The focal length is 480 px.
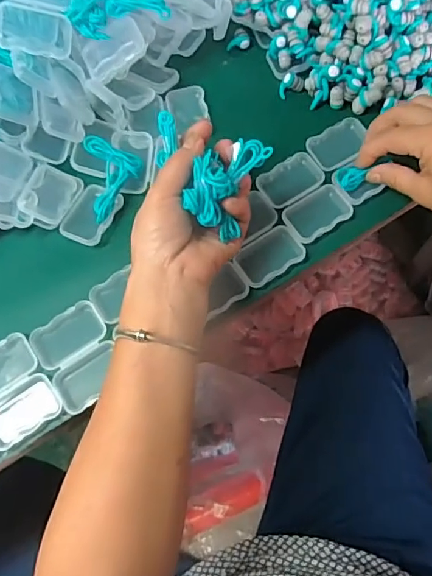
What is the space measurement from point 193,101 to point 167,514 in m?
0.358

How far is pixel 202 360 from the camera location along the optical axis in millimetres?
987

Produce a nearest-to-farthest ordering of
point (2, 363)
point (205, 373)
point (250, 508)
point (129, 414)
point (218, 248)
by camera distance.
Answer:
point (129, 414) → point (218, 248) → point (2, 363) → point (250, 508) → point (205, 373)

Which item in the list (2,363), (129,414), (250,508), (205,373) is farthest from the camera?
(205,373)

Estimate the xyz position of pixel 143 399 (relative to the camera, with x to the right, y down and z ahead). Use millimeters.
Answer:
(-44, 68, 296)

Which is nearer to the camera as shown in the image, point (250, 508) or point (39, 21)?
point (39, 21)

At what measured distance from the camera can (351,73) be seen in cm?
43.1

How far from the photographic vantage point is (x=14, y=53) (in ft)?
1.275

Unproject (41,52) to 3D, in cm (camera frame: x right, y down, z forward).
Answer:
(-14.0, -19.0, 39.2)

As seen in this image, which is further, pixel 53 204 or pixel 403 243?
pixel 403 243

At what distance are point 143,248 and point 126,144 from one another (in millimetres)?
164

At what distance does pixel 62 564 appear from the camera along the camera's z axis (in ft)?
0.882

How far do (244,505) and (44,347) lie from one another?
33.1cm

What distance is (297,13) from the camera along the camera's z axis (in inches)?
16.94

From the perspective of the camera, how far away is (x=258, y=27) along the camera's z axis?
46.3 cm

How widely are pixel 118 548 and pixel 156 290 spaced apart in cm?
14.9

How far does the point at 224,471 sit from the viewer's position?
69.8cm

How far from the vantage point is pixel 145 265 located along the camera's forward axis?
31.9 centimetres

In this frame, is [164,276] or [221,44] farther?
[221,44]

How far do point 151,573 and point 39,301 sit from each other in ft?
0.813

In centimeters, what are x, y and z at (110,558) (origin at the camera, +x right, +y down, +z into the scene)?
(-5.7, 14.6, 26.7)

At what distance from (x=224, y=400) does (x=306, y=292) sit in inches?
11.25

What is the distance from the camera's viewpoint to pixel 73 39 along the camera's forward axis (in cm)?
41.2
